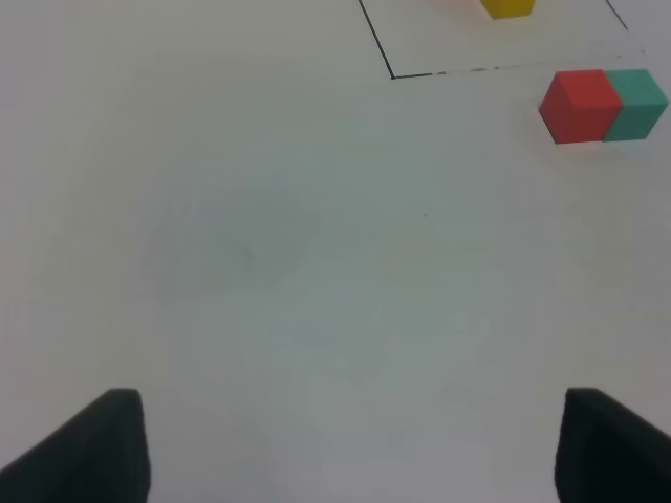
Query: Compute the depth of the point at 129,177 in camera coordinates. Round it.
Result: ~43 cm
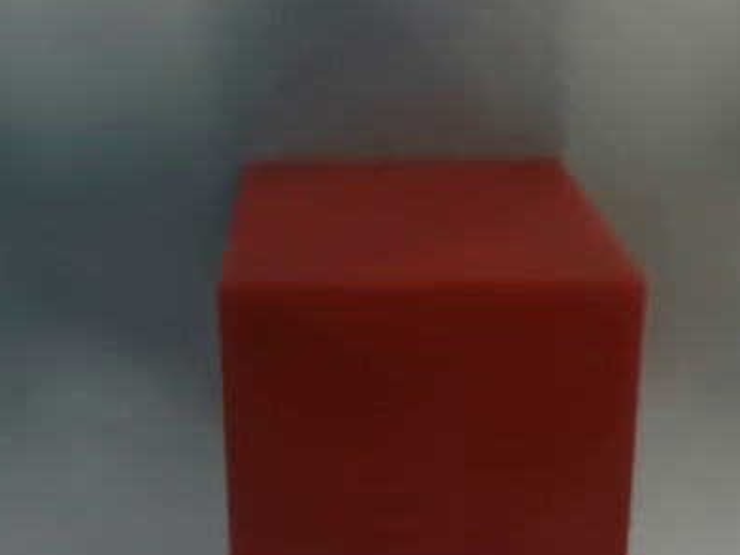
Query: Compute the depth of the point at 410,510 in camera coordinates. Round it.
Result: ~12 cm
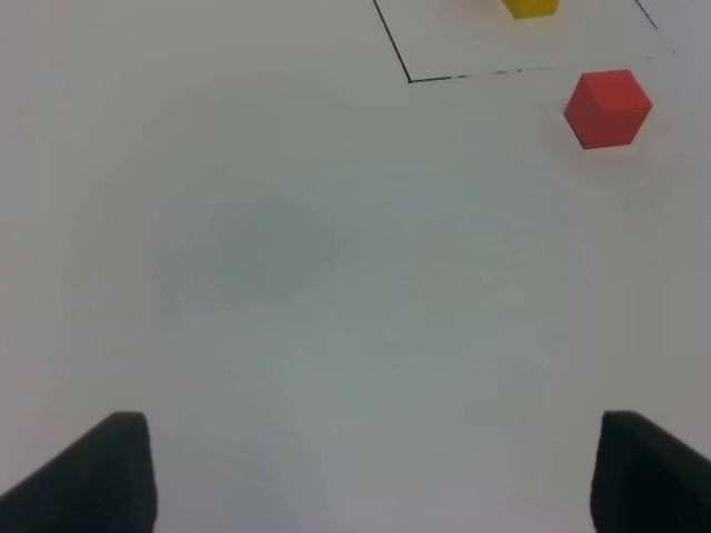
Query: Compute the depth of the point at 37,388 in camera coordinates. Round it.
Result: ~35 cm
